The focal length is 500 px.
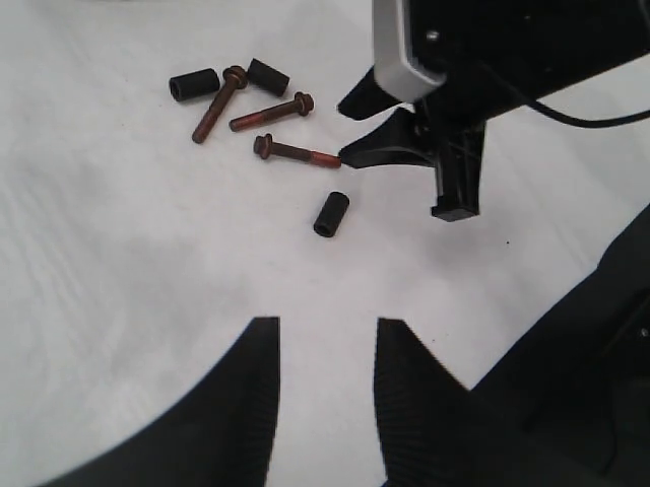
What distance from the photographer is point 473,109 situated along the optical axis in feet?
0.866

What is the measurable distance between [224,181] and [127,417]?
0.164 m

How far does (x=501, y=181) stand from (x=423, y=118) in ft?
0.712

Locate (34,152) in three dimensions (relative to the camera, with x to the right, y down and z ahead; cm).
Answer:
(-18.3, -4.3, 31.7)

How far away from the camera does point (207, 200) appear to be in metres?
0.351

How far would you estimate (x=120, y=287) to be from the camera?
1.007 ft

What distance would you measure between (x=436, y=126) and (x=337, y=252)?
134 millimetres

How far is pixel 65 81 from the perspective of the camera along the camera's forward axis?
1.124 feet

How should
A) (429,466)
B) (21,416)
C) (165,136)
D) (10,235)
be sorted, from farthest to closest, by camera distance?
1. (165,136)
2. (10,235)
3. (21,416)
4. (429,466)

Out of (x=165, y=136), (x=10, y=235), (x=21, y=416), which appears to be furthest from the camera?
(x=165, y=136)

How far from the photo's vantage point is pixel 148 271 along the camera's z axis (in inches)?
12.49

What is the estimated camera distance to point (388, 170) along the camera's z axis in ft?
1.399

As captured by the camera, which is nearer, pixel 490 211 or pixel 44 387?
pixel 44 387

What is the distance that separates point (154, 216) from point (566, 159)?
1.372 feet

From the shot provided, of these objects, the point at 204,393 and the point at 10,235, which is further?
the point at 10,235

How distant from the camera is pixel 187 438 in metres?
0.069

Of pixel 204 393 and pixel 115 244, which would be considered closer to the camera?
pixel 204 393

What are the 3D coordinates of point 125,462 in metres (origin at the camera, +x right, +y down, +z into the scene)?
(-0.025, 0.030, 0.062)

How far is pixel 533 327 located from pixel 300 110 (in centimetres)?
26.4

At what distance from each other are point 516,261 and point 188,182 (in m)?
0.287

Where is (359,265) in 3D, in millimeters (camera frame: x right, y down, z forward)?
(25, 33, 379)

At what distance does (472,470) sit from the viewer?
2.44 inches

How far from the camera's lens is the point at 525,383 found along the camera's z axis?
0.394 m
